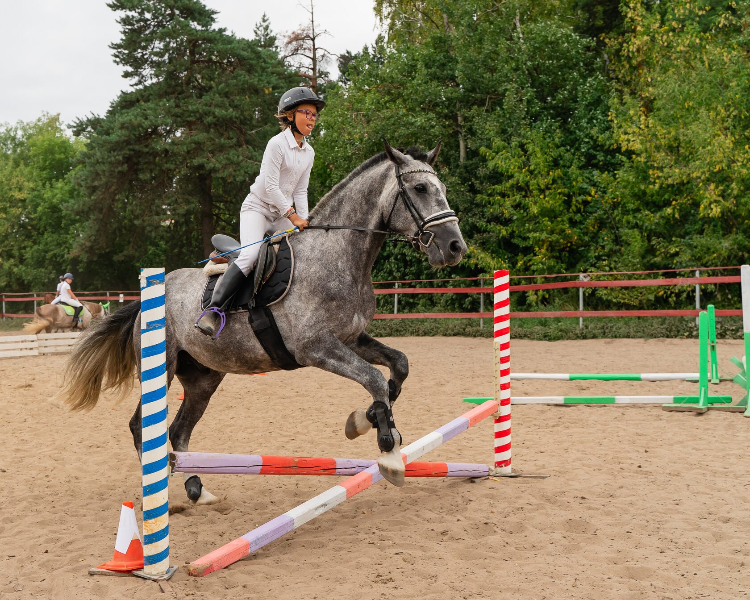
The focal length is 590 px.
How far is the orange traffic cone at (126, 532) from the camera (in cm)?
302.5
